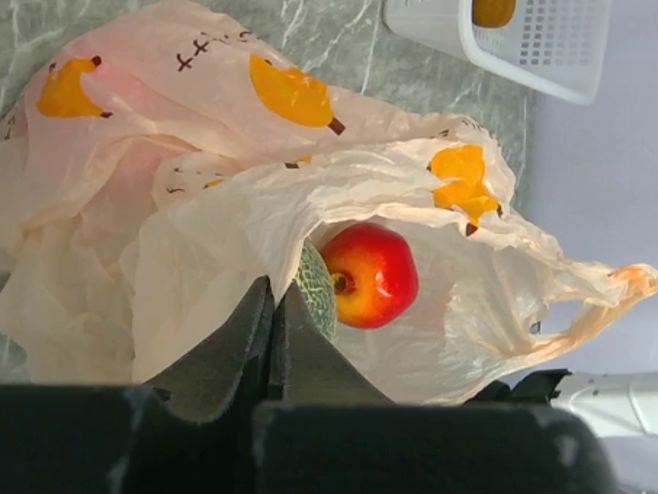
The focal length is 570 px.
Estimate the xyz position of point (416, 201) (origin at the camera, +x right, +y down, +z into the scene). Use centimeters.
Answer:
(3.2, -1.7, 20.8)

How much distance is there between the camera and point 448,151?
22.3 cm

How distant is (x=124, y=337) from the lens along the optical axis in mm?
245

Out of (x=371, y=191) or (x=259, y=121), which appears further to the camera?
(x=259, y=121)

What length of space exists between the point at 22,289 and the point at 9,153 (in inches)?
2.58

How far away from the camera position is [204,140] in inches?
9.06

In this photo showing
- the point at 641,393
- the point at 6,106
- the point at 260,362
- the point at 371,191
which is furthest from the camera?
the point at 641,393

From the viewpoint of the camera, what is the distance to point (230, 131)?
23.0 cm

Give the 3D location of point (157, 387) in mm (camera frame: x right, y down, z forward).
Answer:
(-24, 19, 79)

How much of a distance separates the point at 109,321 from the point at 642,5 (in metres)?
0.808

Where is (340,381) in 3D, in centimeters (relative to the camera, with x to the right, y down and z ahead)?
(0.2, 2.0, 8.4)

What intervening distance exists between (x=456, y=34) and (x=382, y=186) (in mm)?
294

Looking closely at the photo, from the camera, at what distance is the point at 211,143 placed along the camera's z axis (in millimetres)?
230

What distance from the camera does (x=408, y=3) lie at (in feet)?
1.603

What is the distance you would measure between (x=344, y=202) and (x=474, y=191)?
76 millimetres

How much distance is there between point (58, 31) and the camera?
0.302 m

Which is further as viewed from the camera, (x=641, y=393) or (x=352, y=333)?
(x=641, y=393)

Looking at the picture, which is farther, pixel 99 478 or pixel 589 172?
pixel 589 172

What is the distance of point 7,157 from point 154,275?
0.402 ft

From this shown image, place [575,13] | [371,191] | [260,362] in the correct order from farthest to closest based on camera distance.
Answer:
[575,13] > [371,191] > [260,362]

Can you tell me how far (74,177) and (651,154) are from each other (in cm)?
79.2

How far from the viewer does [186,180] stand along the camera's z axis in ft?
0.739

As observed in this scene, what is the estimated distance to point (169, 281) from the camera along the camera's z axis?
0.193 meters
